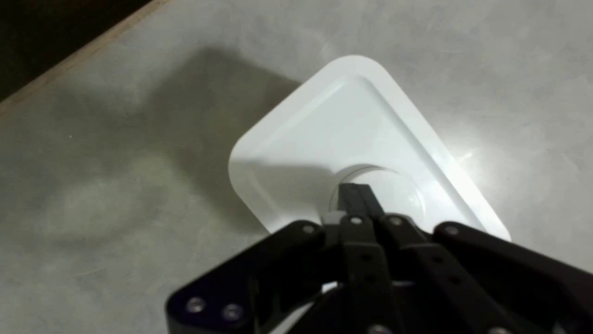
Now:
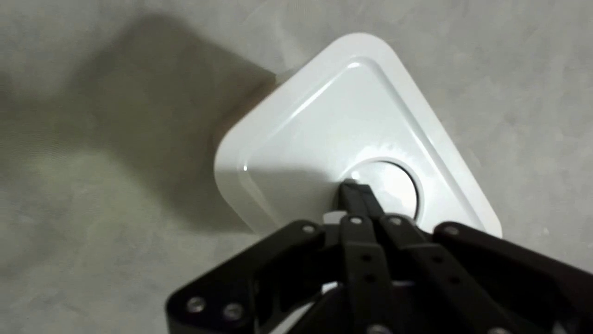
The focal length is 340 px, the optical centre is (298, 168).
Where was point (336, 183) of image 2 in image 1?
moved
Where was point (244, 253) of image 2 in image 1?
on the gripper
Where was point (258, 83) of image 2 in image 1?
hidden
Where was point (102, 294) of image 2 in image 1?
hidden
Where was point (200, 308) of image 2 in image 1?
on the gripper
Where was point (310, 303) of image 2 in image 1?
on the gripper
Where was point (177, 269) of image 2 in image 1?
hidden
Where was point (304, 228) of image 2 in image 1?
on the gripper
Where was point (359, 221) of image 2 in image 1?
on the gripper
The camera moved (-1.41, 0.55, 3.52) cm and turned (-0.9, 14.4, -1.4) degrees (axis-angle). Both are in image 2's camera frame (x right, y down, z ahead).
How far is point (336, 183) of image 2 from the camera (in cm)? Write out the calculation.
Same point in image 1: it moved, so can't triangulate
Depth ≈ 17.4 cm
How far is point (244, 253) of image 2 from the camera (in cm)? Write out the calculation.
Same point in image 1: it moves with the camera, so can't triangulate
Depth ≈ 10.7 cm
